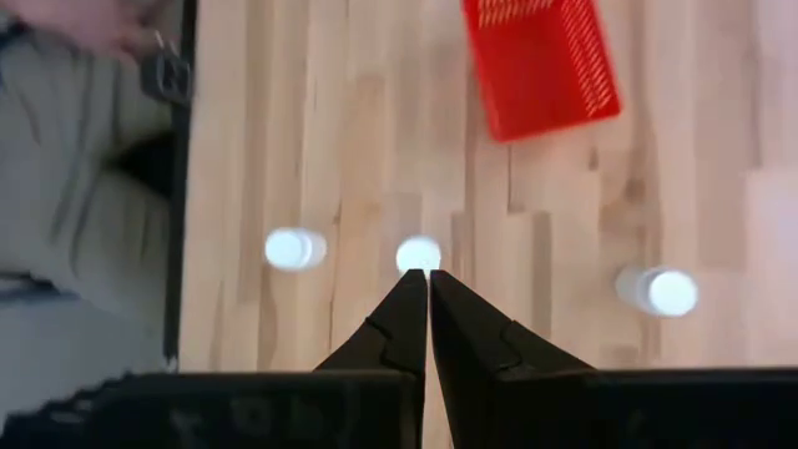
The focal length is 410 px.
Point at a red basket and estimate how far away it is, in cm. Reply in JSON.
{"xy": [546, 80], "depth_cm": 40.7}
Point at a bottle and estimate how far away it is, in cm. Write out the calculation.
Position in the image: (294, 248)
Endpoints: (295, 228), (295, 271)
Size in the image = 271 - 228 = 43 px
Actual size ≈ 3.9 cm
Depth = focal length · actual size / size in the image = 410 · 3.9 / 43 = 37.2 cm
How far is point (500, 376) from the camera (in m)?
0.06
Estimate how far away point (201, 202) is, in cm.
47.7
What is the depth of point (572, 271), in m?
0.40
